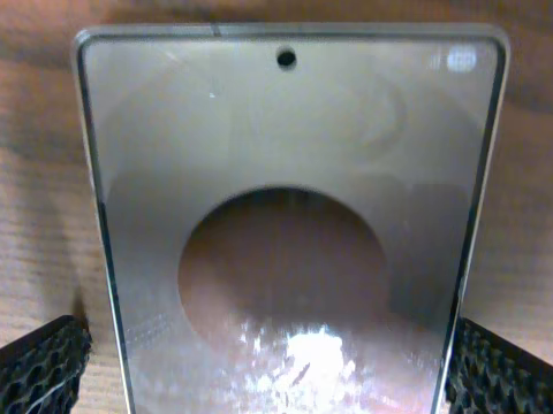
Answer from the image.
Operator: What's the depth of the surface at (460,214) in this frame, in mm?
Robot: approx. 84mm
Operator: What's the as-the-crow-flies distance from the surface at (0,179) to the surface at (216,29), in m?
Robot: approx. 0.058m
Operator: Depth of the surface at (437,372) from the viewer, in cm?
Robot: approx. 9.6cm
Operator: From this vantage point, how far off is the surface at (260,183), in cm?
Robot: approx. 7.7cm
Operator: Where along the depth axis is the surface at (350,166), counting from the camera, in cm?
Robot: approx. 7.6cm
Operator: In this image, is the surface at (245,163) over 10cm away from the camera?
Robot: no
